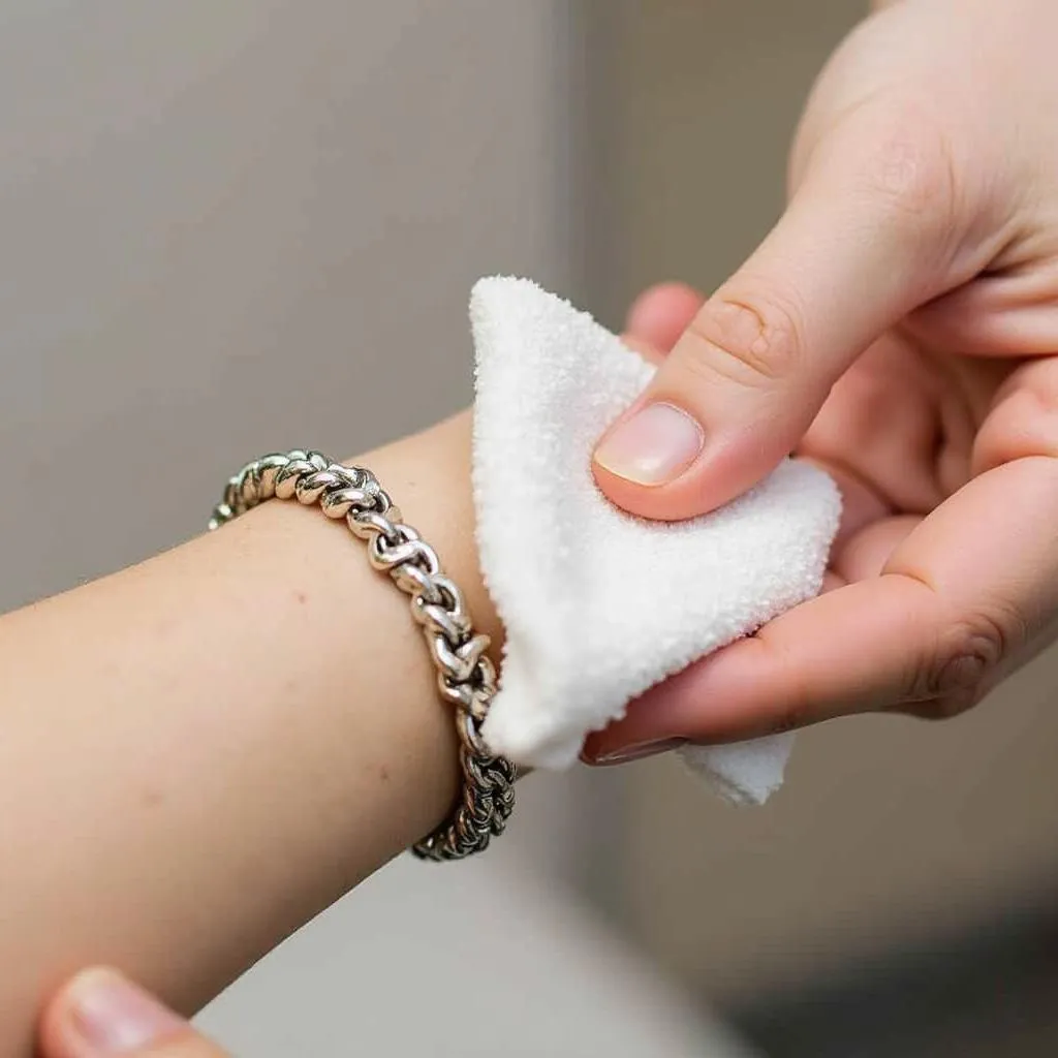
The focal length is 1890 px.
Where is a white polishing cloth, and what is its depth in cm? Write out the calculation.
Location: (611, 558)
Edge pixels: (492, 278), (734, 799)
Size in pixels = √((734 - 492)² + (799 - 278)²) = 574 px
Actual size ≈ 8.1 cm
Distance from the camera = focal length × actual size / size in pixels = 1890 × 8.1 / 574 = 26.7 cm
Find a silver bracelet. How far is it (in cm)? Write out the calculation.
Location: (426, 609)
Edge pixels: (299, 449), (508, 814)
Size in pixels = √((508 - 299)² + (814 - 449)²) = 421 px
Actual size ≈ 6.1 cm
Distance from the camera = focal length × actual size / size in pixels = 1890 × 6.1 / 421 = 27.4 cm
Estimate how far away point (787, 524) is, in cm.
28.6
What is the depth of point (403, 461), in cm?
29.8
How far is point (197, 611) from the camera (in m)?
0.269
